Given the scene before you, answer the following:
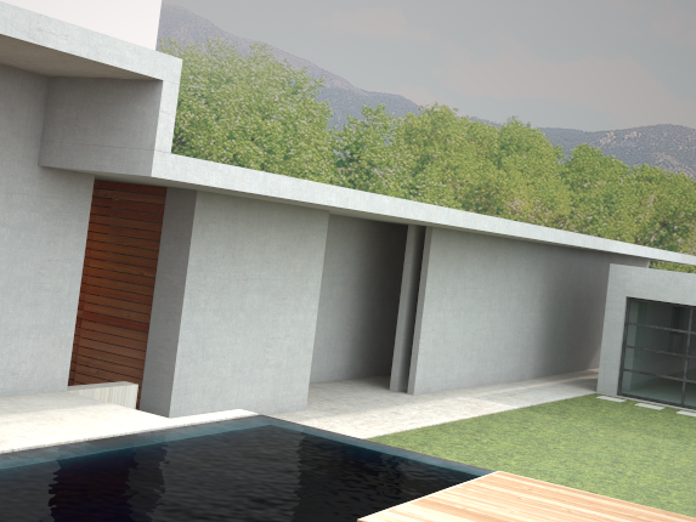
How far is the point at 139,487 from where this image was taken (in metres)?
8.01

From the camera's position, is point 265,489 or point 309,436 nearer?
point 265,489

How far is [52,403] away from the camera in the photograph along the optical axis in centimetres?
1068

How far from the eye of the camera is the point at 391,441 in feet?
47.9

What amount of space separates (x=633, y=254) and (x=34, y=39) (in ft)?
63.5

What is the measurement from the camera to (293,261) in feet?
50.0

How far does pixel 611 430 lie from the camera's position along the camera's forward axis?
730 inches

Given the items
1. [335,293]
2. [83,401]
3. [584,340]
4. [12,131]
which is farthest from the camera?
[584,340]

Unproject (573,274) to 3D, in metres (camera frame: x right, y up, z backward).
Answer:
(5.44, -0.31, -26.70)

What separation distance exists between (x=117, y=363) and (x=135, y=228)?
183 centimetres

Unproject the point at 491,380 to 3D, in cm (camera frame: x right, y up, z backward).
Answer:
(290, -242, -2258)

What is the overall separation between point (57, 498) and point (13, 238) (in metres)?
3.84

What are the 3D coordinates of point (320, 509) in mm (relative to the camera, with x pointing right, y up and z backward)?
(-217, -1832, -8153)

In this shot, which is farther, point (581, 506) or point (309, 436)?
point (309, 436)

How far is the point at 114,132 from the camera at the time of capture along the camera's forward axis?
10181mm

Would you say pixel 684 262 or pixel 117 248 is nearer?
pixel 117 248

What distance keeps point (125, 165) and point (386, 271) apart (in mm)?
11493

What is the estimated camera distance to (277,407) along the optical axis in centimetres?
1534

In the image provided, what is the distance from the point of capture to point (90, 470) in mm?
8302

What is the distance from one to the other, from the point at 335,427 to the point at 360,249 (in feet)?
19.0

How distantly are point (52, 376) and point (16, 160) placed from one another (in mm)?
2383

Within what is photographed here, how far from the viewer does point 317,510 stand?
810 centimetres

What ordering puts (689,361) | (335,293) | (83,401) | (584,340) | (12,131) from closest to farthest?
1. (12,131)
2. (83,401)
3. (335,293)
4. (689,361)
5. (584,340)
